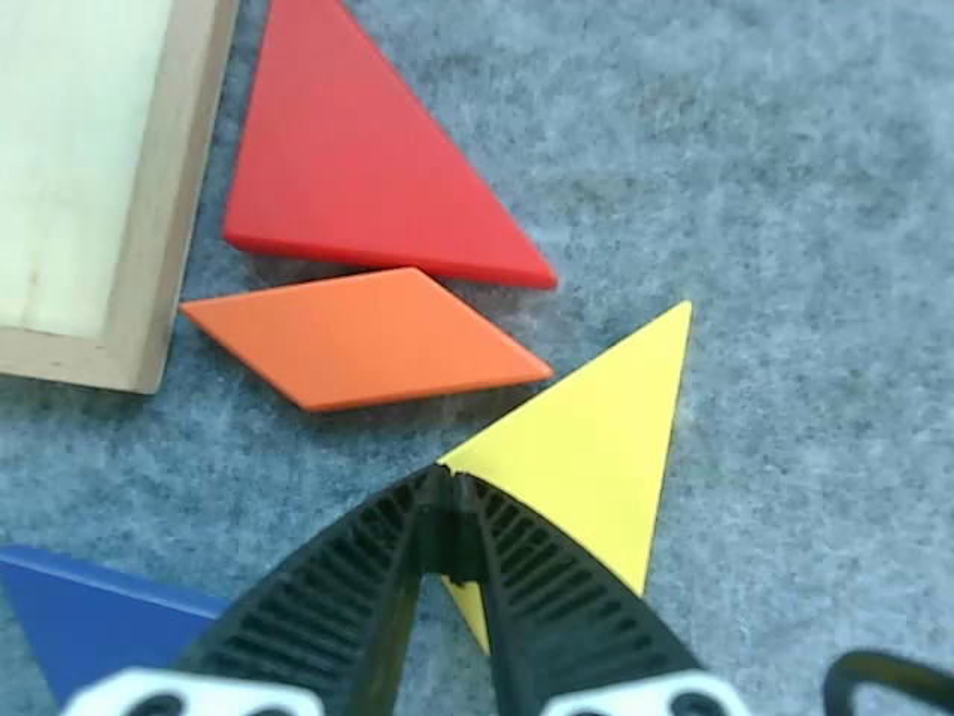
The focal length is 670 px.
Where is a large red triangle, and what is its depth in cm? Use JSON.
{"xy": [359, 166], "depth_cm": 13.4}
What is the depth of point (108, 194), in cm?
13.7
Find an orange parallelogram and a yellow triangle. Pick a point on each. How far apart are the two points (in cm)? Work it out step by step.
Orange parallelogram: pixel (365, 336), depth ≈ 13.0 cm
Yellow triangle: pixel (596, 433), depth ≈ 12.7 cm
Gap in the image plane ≈ 4.8 cm
Depth gap = 13.0 - 12.7 = 0.3 cm
Distance = √(gap in the image plane² + depth gap²) = √(4.8² + 0.3²) = 4.8 cm
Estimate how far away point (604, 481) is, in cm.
12.6
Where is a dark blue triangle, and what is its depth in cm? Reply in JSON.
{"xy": [90, 618], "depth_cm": 12.5}
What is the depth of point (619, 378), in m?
0.129
